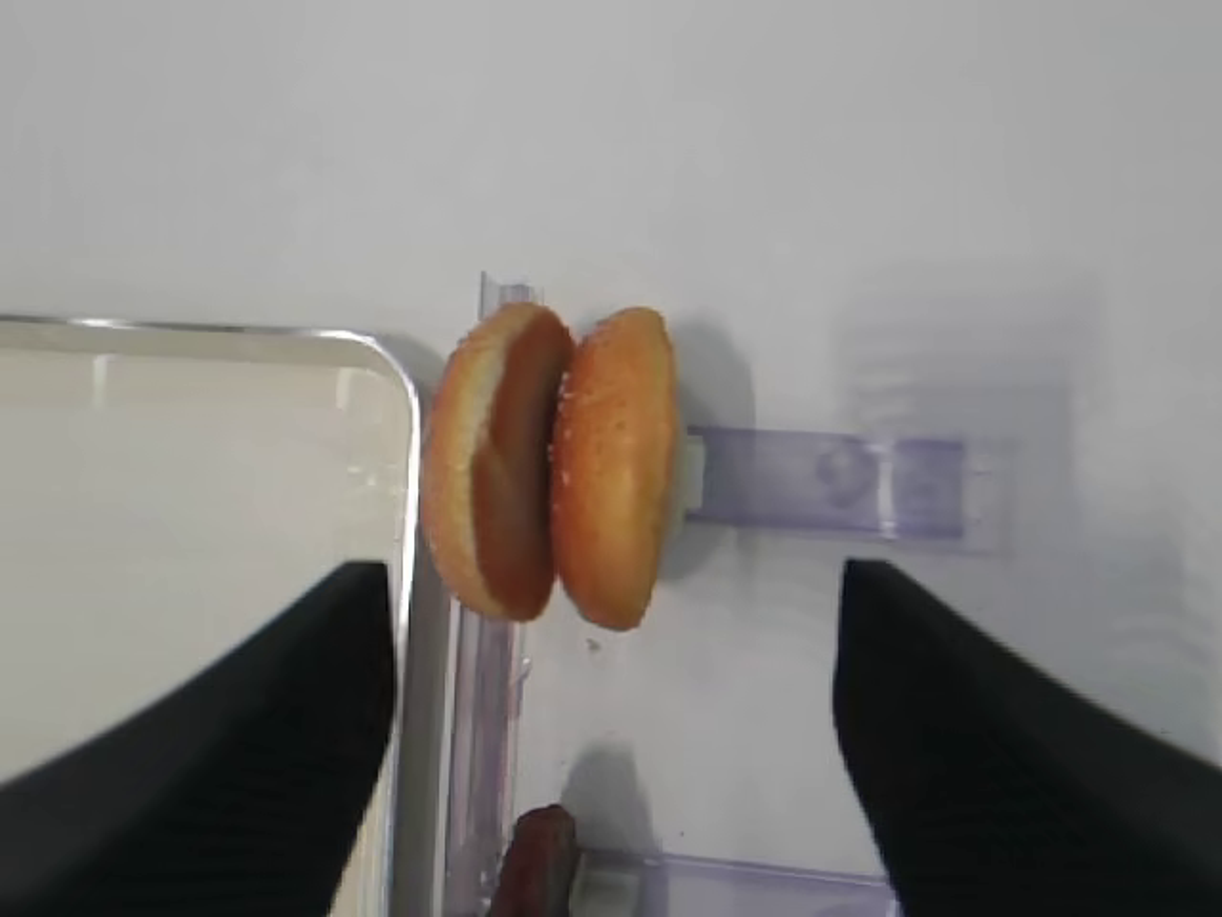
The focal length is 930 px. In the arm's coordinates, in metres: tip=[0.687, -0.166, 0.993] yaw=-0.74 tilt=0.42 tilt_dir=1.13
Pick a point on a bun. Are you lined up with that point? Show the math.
Bun: pixel (493, 409)
Where the gripper would land: (667, 538)
Error right in the image ≈ -0.044 m
Error up in the image ≈ 0.032 m
Image right, in the arm's axes = (cos(yaw), sin(yaw)) = (cos(-0.74), sin(-0.74)) = (0.738, -0.674)
Image up, in the arm's axes = (-sin(yaw), cos(yaw)) = (0.674, 0.738)
Move = error right × image right + error up × image up = -0.044 × (0.738, -0.674) + 0.032 × (0.674, 0.738) = (-0.011, 0.053) m
Target = tip + move = (0.687, -0.166) + (-0.011, 0.053) = (0.676, -0.113) m
Distance to move = √((-0.011)² + 0.053²) = 0.054 m
Lined up (within 0.02 m)? 0.054 ≥ 0.02, so no
